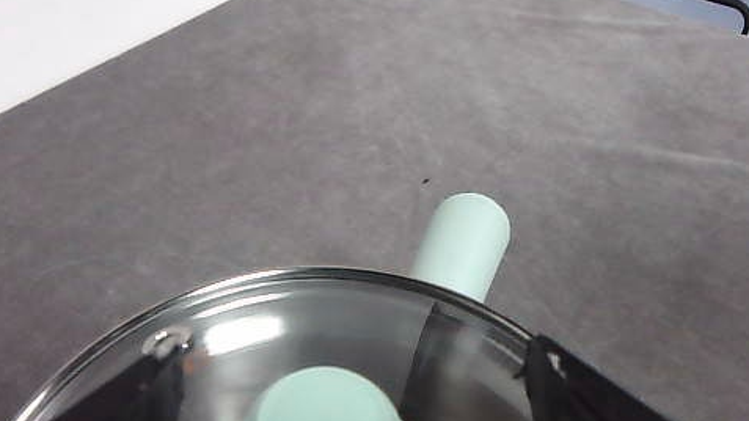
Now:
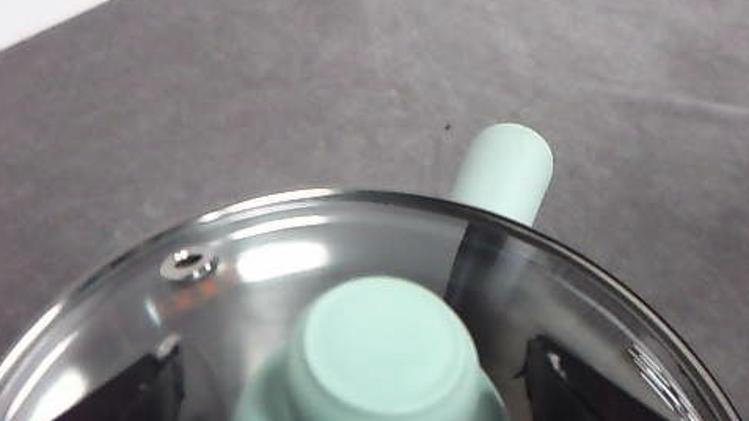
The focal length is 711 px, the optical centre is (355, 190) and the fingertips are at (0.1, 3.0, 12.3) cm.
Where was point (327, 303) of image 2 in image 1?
[276, 392]
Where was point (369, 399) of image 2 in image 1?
out of view
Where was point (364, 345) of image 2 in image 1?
out of view
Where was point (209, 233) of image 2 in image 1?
[188, 310]
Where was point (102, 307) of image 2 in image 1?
[95, 377]
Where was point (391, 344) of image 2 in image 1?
out of view
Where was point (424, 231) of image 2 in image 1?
[385, 305]
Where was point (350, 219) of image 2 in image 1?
[316, 294]
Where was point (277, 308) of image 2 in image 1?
[250, 376]
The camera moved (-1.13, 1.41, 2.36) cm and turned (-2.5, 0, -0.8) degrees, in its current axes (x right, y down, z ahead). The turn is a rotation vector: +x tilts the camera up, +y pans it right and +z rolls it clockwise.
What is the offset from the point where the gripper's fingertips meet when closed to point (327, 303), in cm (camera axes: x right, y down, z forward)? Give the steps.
Same point in image 1: (276, 392)
Lens distortion: small
With the camera's turn undone = (276, 392) rotated by (2.5, 0, 0.8) degrees = (274, 358)
Shift in y = 358 - 303 = 55 px
Pixels from centre = 358 - 190 = 168 px
Depth = (focal length · move down - pixels from centre · move ahead) / shift = (711 · 1.41 - 168 · 2.36) / 55 = (1002.51 - 396.48) / 55 = 606.03 / 55 = 11.0 cm
Right of the camera = (x - centre x) · depth / focal length = (327 - 355) · 11.0 / 711 = -0.4 cm
Down from the camera = (y - centre y) · depth / focal length = (303 - 190) · 11.0 / 711 = 1.7 cm
From the fingertips = (right, down, depth) - fingertips = (-0.4, 1.7, 11.0) - (0.1, 3.0, 12.3) = (-0.5, -1.3, -1.3) cm
Is that point where the fingertips would close? maybe
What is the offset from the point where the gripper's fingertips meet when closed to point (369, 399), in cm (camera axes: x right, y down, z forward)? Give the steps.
Same point in image 1: out of view, so can't triangulate
Depth ≈ 10.7 cm
Right of the camera = (x - centre x) · depth / focal length = (369 - 355) · 10.7 / 711 = 0.2 cm
Down from the camera = (y - centre y) · depth / focal length = (399 - 190) · 10.7 / 711 = 3.1 cm
From the fingertips = (right, down, depth) - fingertips = (0.2, 3.1, 10.7) - (0.1, 3.0, 12.3) = (0.1, 0.1, -1.6) cm
Is that point where the fingertips would close? yes
